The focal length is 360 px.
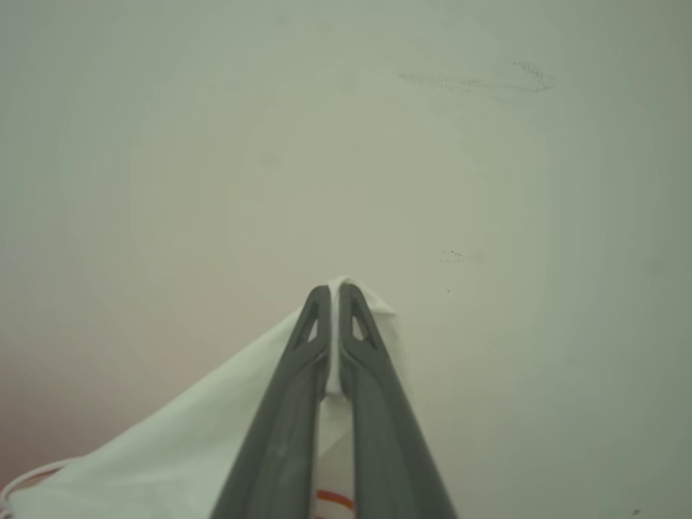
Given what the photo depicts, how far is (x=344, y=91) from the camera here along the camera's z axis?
1.022 ft

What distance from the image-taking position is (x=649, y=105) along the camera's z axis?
26.5 centimetres

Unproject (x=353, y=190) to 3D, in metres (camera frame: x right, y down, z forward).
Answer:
(0.007, -0.063, 0.326)

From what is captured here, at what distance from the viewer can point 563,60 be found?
0.27 m

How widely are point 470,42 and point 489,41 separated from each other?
15mm

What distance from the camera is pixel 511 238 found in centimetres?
29.7

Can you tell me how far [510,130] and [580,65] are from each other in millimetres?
71

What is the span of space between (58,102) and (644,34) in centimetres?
49.6

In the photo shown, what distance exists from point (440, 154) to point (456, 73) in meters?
0.07

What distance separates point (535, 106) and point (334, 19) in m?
0.18

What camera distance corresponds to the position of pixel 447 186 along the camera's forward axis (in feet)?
0.99

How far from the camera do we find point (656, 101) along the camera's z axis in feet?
0.87

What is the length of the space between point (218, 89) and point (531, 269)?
309 mm

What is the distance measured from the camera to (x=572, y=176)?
28.2cm

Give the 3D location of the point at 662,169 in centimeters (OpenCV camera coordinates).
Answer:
(25.1, -7.2, 27.2)

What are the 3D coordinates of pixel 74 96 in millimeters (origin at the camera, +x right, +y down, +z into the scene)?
(-245, -147, 311)

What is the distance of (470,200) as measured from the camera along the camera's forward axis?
29.8 cm

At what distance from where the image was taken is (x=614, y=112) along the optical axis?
0.886 ft
